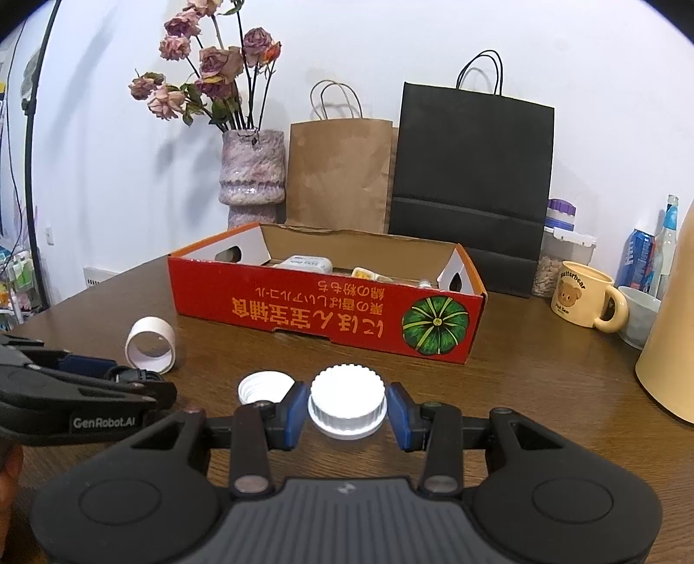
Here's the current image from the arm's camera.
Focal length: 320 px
<question>What's the camera's distance to the point at (546, 316)?</question>
<answer>About 41.2 cm</answer>
<question>How much is the distance from the point at (209, 225) to the point at (192, 392)?</question>
<answer>About 63.3 cm</answer>
<question>How far is the point at (198, 401) located from the point at (371, 259)?</question>
<answer>About 35.2 cm</answer>
<question>How far away does the point at (154, 162) sit from the point where this was shot?</question>
<answer>About 71.6 cm</answer>
<question>Need depth of the point at (209, 225) from the camera.</question>
<answer>About 74.3 cm</answer>
<question>For this image, determine the depth of the point at (371, 259).</question>
<answer>About 50.0 cm</answer>
<question>In terms of depth, which comes first from the camera: the point at (198, 401) or the point at (307, 86)?</question>
<answer>The point at (198, 401)</answer>
<question>Check: the point at (192, 392) nearer than 11 cm to camera?</question>
<answer>No</answer>
